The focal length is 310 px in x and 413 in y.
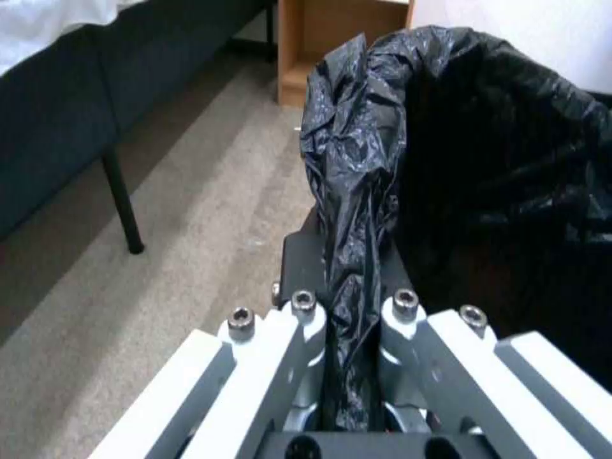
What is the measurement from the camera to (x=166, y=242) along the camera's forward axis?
0.64 meters

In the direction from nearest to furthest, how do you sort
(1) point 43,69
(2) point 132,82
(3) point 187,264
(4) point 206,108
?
(1) point 43,69
(2) point 132,82
(3) point 187,264
(4) point 206,108

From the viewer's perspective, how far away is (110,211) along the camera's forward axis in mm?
690

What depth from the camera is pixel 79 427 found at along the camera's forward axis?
419 mm

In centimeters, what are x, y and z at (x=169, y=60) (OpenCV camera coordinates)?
(-26.4, -24.7, 60.6)

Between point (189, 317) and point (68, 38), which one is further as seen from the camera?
point (189, 317)

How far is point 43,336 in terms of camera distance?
49.8 centimetres

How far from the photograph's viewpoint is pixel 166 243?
0.64 meters

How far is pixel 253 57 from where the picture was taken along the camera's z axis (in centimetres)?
134.7

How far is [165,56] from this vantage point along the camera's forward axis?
59.3cm

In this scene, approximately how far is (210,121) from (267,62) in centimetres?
47.0

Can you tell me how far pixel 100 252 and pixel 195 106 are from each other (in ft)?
1.77

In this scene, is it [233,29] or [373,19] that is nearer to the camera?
[233,29]

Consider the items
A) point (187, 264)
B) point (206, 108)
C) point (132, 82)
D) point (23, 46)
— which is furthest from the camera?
point (206, 108)

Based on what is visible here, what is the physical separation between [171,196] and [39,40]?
0.43m

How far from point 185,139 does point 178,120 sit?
108mm

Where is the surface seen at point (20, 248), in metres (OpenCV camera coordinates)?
(-0.560, 0.030, 0.609)

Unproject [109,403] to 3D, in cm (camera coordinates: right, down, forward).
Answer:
(-27.8, 18.6, 44.0)

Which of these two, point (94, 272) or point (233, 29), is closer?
point (94, 272)

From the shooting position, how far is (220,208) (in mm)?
716

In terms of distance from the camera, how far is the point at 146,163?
31.95 inches

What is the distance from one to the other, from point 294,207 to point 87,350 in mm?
441

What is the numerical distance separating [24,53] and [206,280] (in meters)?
0.36
